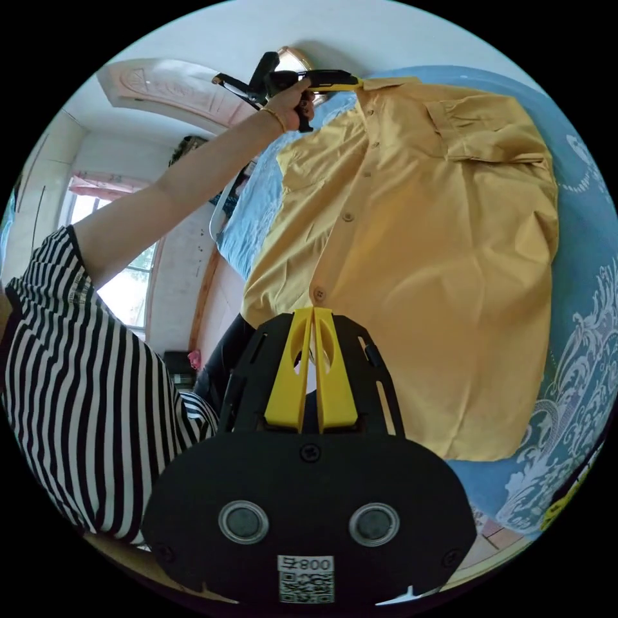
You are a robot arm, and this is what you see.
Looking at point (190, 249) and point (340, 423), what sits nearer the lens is point (340, 423).
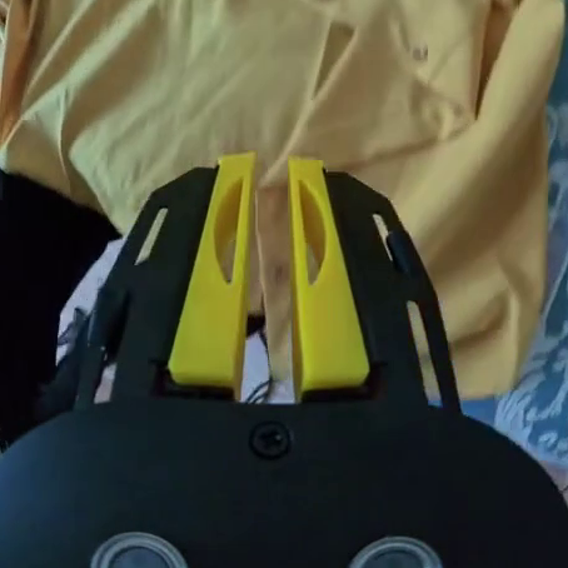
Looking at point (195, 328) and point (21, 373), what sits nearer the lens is point (195, 328).
